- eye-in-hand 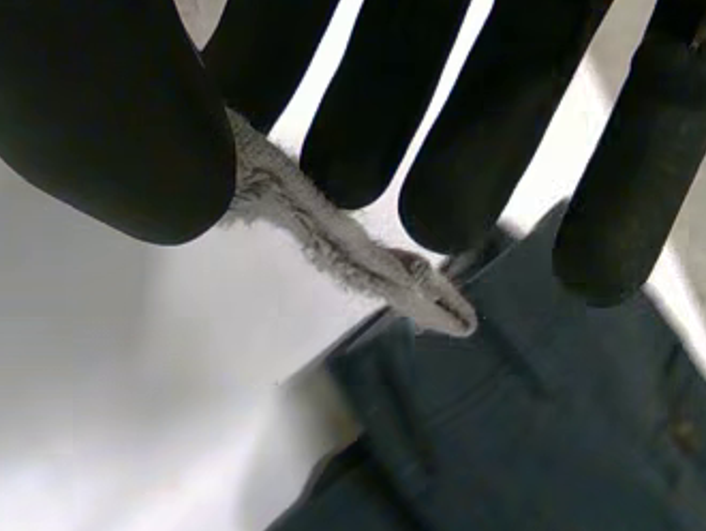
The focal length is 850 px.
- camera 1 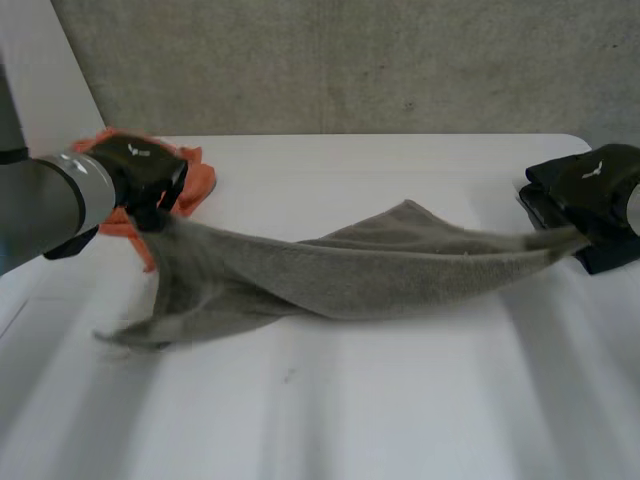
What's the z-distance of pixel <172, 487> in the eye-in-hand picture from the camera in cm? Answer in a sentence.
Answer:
Pixel <172, 487> in the eye-in-hand picture has a depth from the camera of 31.0 cm.
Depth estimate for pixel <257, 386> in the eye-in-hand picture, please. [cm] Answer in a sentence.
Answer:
The distance between the lens and pixel <257, 386> in the eye-in-hand picture is 34.5 cm.
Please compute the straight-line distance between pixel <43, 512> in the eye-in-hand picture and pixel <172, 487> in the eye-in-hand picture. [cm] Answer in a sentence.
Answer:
A string stretched from pixel <43, 512> in the eye-in-hand picture to pixel <172, 487> in the eye-in-hand picture would measure 4.8 cm.
